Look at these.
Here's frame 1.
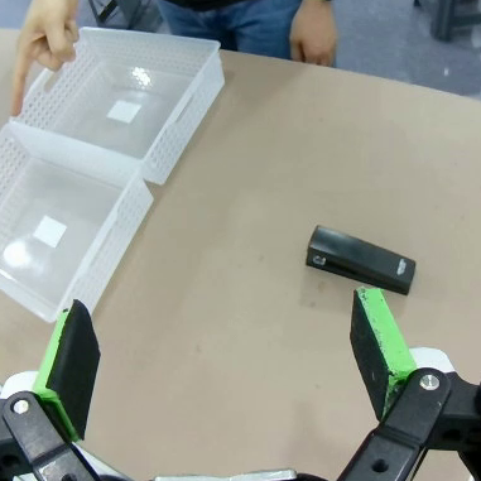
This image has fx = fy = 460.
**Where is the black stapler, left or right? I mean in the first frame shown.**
right

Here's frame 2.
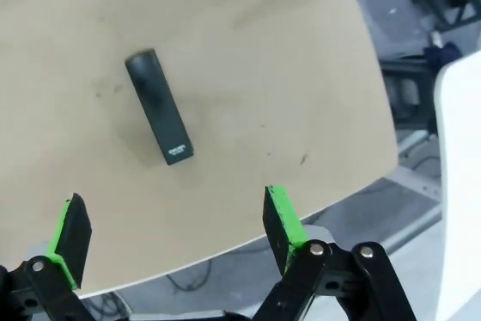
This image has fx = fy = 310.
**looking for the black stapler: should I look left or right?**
left

